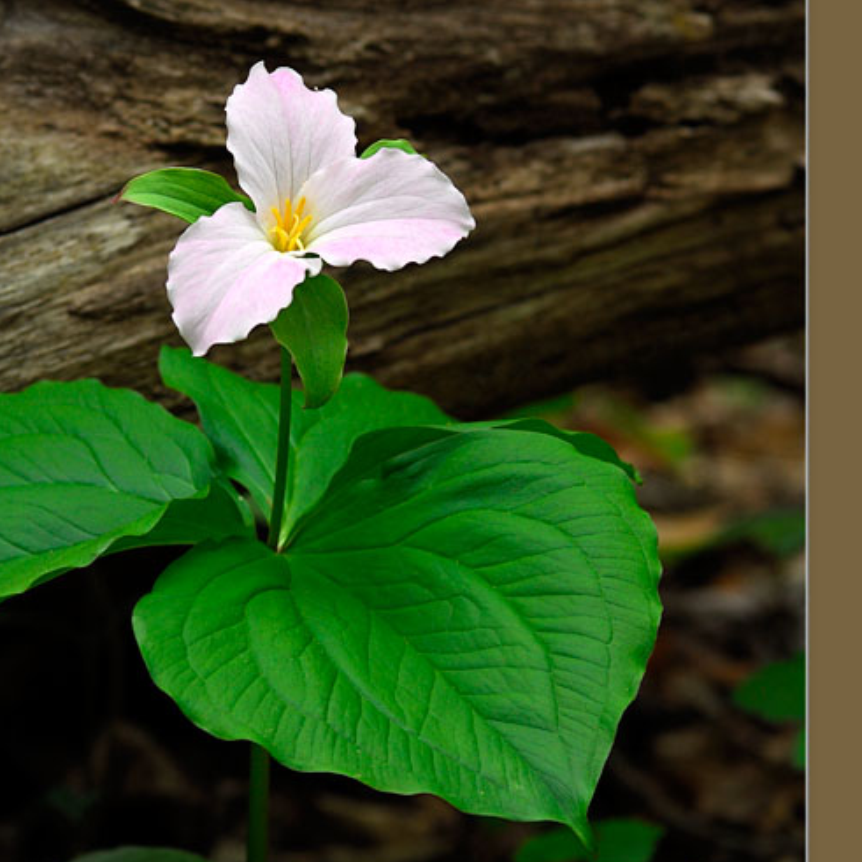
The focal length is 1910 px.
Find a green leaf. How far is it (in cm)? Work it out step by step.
Pixel: (429, 624)
Endpoints: (144, 655), (655, 597)
Size in pixels = sqrt((655 - 144)^2 + (655 - 597)^2) = 514 px
Actual size ≈ 12.6 cm
Depth = focal length * actual size / size in pixels = 1910 * 12.6 / 514 = 46.8 cm
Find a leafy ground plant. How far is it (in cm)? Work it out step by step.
Pixel: (322, 508)
Endpoints: (125, 192), (581, 838)
Size in pixels = sqrt((581 - 125)^2 + (838 - 192)^2) = 791 px
Actual size ≈ 19.9 cm
Depth = focal length * actual size / size in pixels = 1910 * 19.9 / 791 = 48.1 cm
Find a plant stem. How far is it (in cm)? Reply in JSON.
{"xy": [262, 780], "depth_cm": 52.1}
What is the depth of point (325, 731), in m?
0.452
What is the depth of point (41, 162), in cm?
61.6
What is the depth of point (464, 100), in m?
0.675
